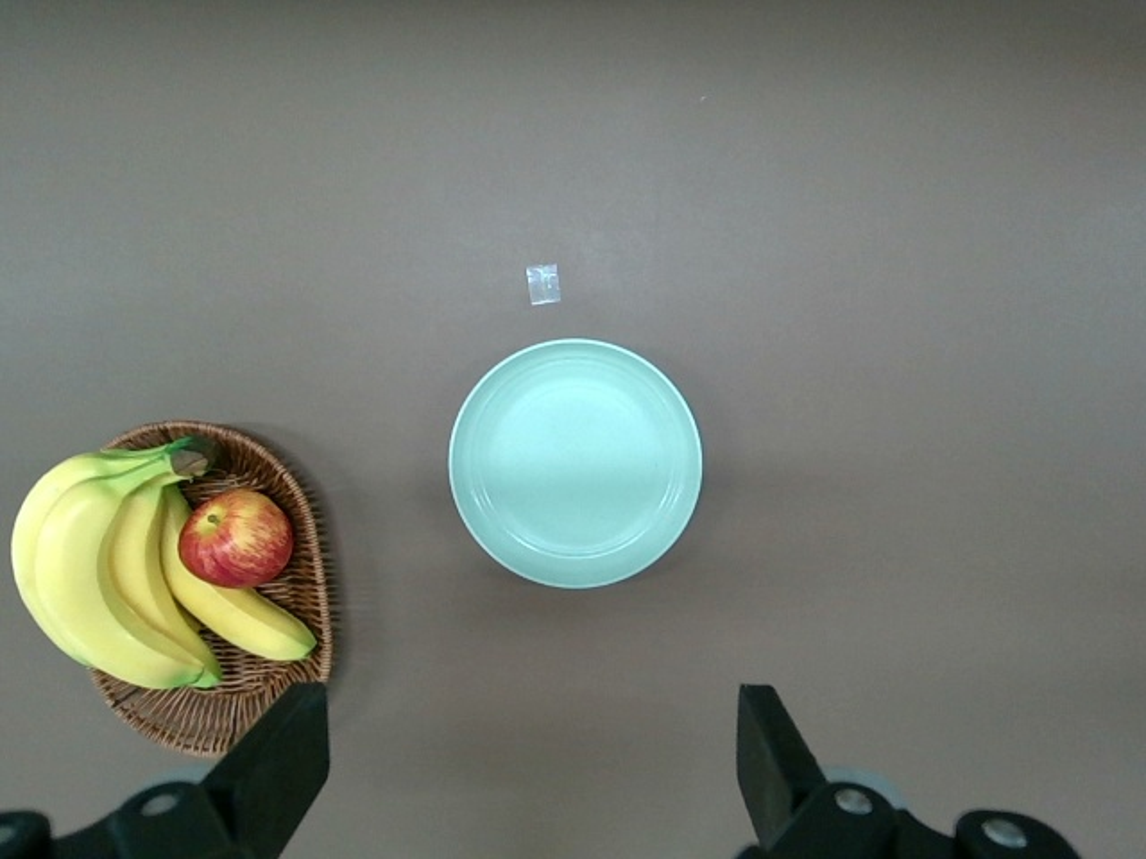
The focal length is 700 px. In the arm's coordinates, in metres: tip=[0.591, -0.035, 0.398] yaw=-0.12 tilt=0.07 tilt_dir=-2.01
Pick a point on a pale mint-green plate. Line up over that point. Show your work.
Pale mint-green plate: pixel (575, 442)
Where the gripper would land: (577, 438)
Offset right in the picture ≈ -0.001 m
Offset up in the picture ≈ -0.004 m
Picture right, in the arm's axes = (cos(yaw), sin(yaw)) = (cos(-0.12), sin(-0.12)) = (0.993, -0.120)
Picture up, in the arm's axes = (-sin(yaw), cos(yaw)) = (0.120, 0.993)
Move = offset right × picture right + offset up × picture up = -0.001 × (0.993, -0.120) + (-0.004) × (0.120, 0.993) = (-0.001, -0.004) m
Target = tip + move = (0.591, -0.035) + (-0.001, -0.004) = (0.590, -0.039) m
Distance to move = √((-0.001)² + (-0.004)²) = 0.004 m
Lined up to begin with (within 0.02 m)? 0.004 < 0.02, so yes
